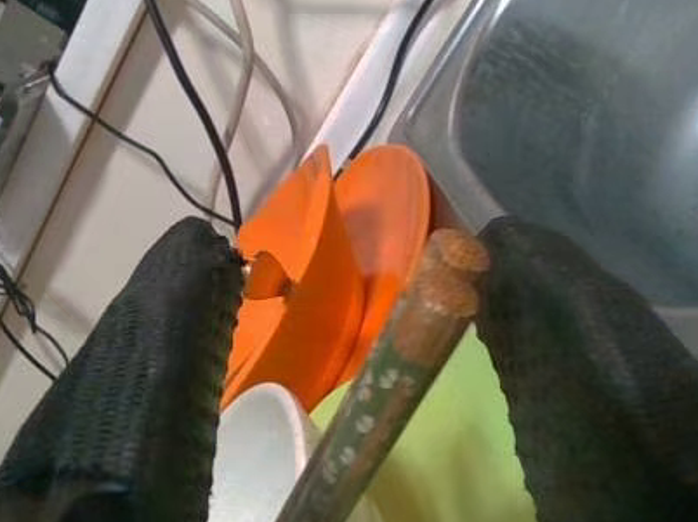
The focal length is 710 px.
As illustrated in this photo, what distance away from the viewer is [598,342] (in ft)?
0.239

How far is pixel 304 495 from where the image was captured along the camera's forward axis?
0.411ft

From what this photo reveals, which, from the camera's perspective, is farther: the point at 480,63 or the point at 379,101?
the point at 379,101

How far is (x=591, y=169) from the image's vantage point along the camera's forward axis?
0.463 metres

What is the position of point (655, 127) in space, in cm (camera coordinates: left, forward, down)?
(-20.1, 46.8, -8.9)

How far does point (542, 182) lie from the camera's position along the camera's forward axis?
0.436 meters

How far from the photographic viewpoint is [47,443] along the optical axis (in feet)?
0.202

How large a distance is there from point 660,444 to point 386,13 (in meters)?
0.522

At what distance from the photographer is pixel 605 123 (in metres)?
0.465

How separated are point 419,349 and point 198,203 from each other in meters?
0.483

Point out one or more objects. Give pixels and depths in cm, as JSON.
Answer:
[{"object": "chopstick", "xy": [370, 418], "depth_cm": 10.2}]

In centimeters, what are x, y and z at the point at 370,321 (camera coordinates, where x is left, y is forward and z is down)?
(-1.0, 35.3, 3.0)

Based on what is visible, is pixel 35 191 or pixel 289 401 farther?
pixel 35 191

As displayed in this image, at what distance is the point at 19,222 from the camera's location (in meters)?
0.556

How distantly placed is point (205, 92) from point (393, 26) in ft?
0.517

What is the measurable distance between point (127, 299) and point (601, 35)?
441 millimetres

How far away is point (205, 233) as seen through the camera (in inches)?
3.76
